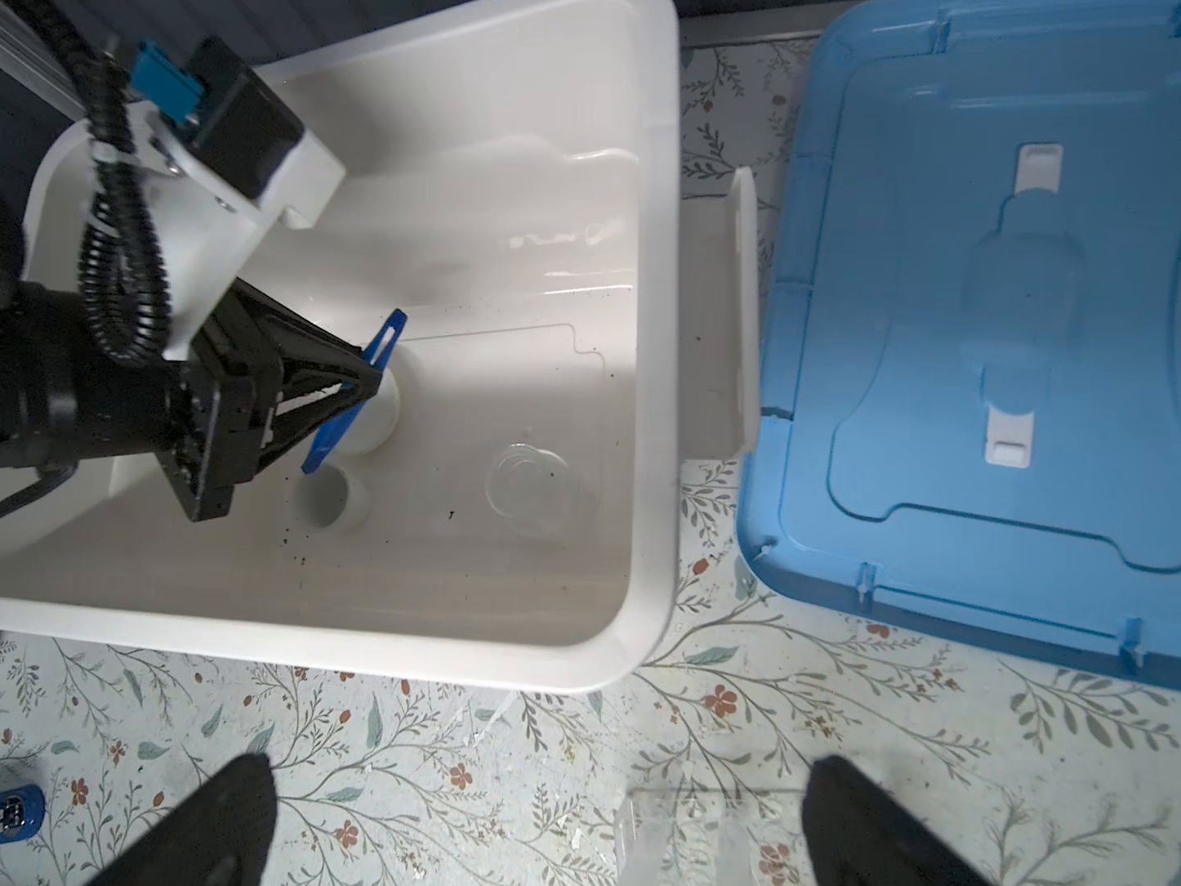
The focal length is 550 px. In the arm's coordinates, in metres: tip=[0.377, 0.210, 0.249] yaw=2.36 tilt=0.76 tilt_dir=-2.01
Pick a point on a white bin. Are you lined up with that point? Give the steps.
White bin: pixel (652, 336)
Going straight down, the gripper lands at: (662, 666)
Gap right in the image ≈ 0.019 m
Gap up in the image ≈ 0.104 m
Image right, in the arm's axes = (cos(yaw), sin(yaw)) = (cos(2.36), sin(2.36)) = (-0.710, 0.704)
Image up, in the arm's axes = (-sin(yaw), cos(yaw)) = (-0.704, -0.710)
Move = gap right × image right + gap up × image up = 0.019 × (-0.710, 0.704) + 0.104 × (-0.704, -0.710) = (-0.087, -0.060) m
Goal = tip + move = (0.377, 0.210) + (-0.087, -0.060) = (0.290, 0.150) m
Length of the move = √((-0.087)² + (-0.060)²) = 0.106 m
Lined up (within 0.02 m)? 0.106 ≥ 0.02, so no
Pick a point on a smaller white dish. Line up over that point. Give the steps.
Smaller white dish: pixel (330, 495)
Going straight down, the gripper lands at: (662, 666)
Gap right in the image ≈ -0.204 m
Gap up in the image ≈ 0.099 m
Image right, in the arm's axes = (cos(yaw), sin(yaw)) = (cos(2.36), sin(2.36)) = (-0.710, 0.704)
Image up, in the arm's axes = (-sin(yaw), cos(yaw)) = (-0.704, -0.710)
Move = gap right × image right + gap up × image up = -0.204 × (-0.710, 0.704) + 0.099 × (-0.704, -0.710) = (0.075, -0.214) m
Goal = tip + move = (0.377, 0.210) + (0.075, -0.214) = (0.452, -0.004) m
Length of the move = √(0.075² + (-0.214)²) = 0.227 m
Lined up already (within 0.02 m)? 0.227 ≥ 0.02, so no
